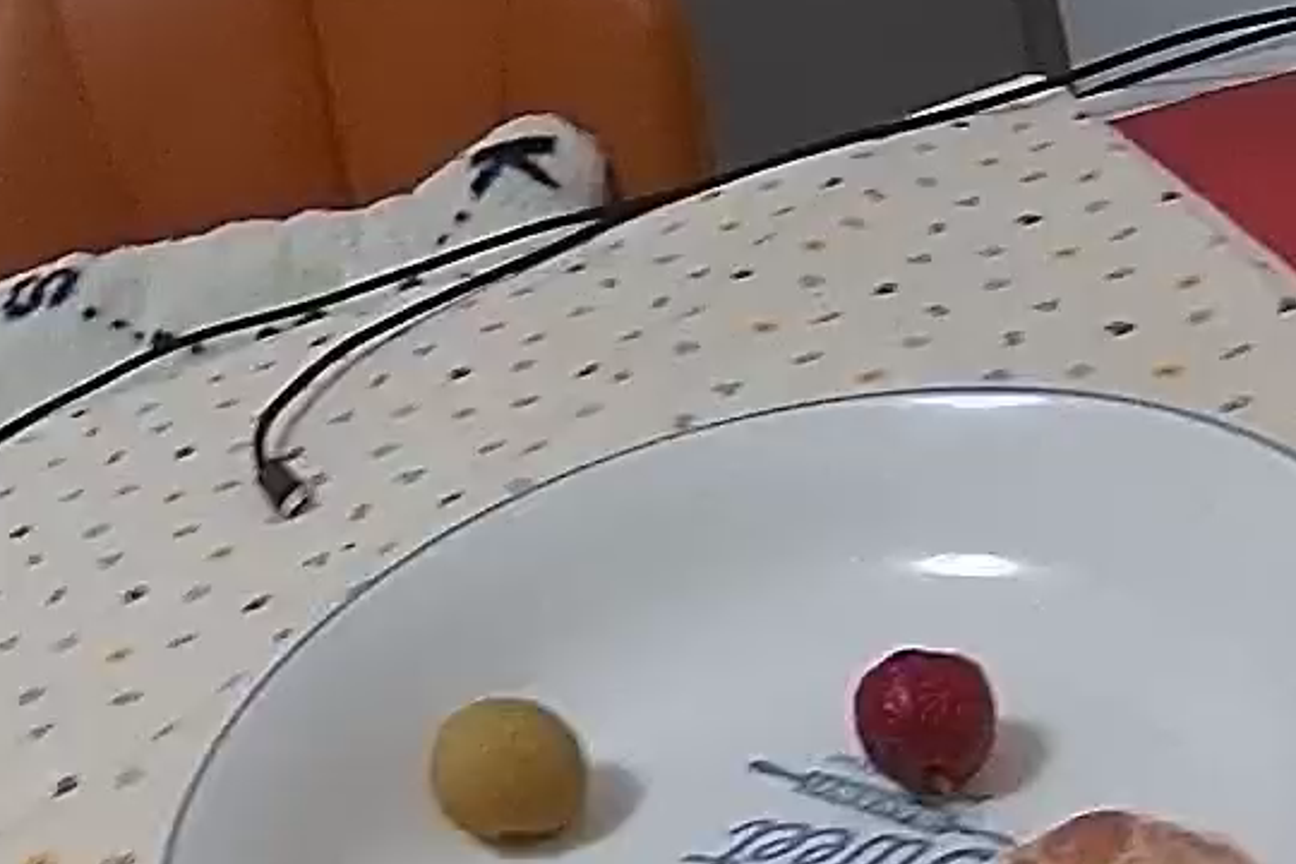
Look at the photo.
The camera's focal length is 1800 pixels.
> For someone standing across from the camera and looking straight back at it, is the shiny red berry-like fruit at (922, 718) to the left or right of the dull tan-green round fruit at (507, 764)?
left
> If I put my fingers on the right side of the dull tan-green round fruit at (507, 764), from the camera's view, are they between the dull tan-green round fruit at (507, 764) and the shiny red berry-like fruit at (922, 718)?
yes
